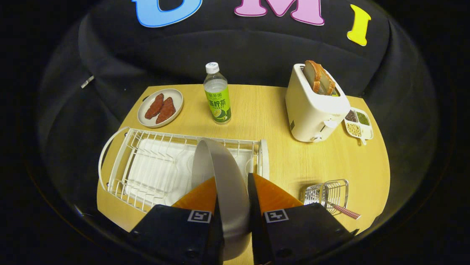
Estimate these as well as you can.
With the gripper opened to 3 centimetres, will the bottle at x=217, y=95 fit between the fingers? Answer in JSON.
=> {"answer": false}
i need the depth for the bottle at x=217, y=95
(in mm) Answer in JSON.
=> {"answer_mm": 323}
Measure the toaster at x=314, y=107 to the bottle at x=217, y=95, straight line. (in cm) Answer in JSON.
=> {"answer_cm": 22.5}
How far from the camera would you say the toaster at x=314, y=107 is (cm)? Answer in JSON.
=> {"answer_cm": 26.4}
